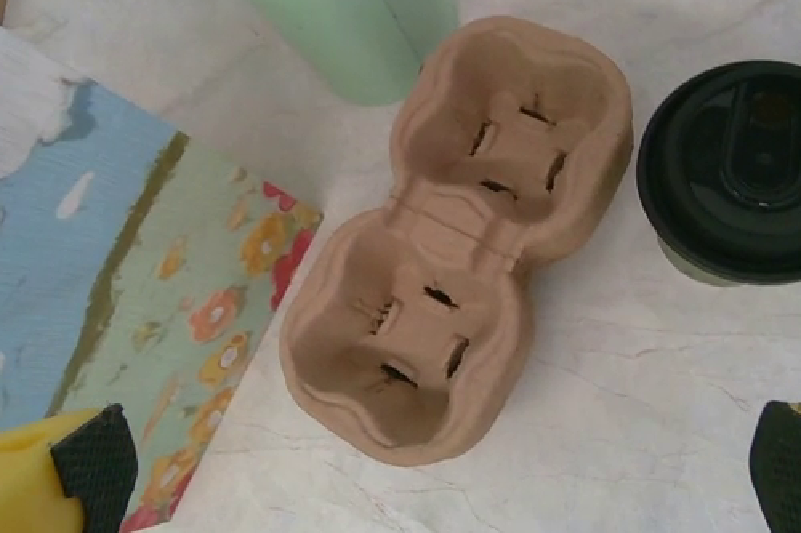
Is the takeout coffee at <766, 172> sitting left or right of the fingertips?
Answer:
I'd say right.
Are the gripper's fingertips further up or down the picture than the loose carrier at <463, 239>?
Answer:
In the picture, the gripper's fingertips appear further down.
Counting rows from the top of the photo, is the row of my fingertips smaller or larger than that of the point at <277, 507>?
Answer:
The row number is smaller for the fingertips.
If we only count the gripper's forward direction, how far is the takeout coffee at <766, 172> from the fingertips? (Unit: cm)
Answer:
It's 14.5 cm.
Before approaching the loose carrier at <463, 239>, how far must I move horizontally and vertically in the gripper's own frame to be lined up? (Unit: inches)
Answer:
You'd move 0.5 in to the right and 2.7 in down.
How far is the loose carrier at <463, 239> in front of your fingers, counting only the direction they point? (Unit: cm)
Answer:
18.1 cm.
